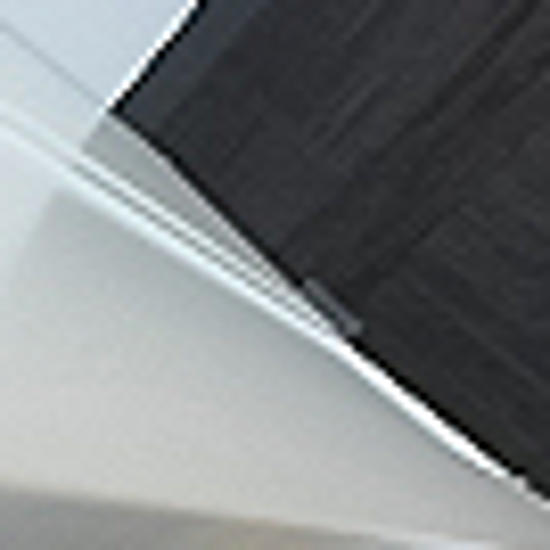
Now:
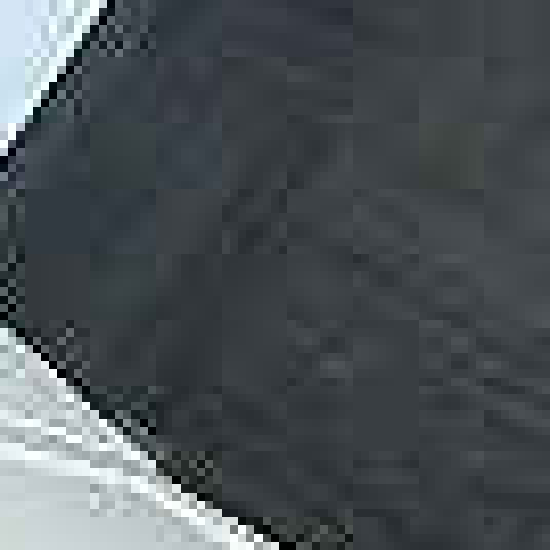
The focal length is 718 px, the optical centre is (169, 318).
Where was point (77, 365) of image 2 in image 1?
[265, 227]
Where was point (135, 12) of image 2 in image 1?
out of view
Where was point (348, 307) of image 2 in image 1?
out of view
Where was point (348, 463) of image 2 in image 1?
out of view
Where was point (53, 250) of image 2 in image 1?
[249, 104]
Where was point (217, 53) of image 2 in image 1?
out of view
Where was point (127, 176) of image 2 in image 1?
[345, 26]
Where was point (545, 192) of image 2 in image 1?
out of view
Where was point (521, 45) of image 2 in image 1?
out of view
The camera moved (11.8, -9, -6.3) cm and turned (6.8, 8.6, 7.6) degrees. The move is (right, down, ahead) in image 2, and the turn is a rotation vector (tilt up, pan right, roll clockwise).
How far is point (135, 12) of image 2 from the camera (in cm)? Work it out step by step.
Same point in image 1: out of view, so can't triangulate
Depth by eye: about 133.6 cm
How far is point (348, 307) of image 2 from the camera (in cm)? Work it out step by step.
Same point in image 1: out of view, so can't triangulate
Depth by eye: about 94.8 cm
